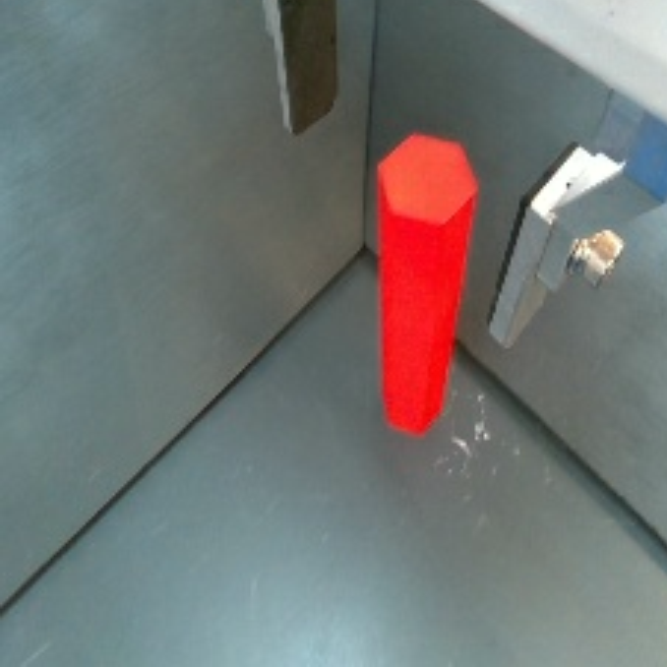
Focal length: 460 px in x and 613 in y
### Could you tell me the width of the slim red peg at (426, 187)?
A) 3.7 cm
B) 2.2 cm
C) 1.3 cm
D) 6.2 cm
A

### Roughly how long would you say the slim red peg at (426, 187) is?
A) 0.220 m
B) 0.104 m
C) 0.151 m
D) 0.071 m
C

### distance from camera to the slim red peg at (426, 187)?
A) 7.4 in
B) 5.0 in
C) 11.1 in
A

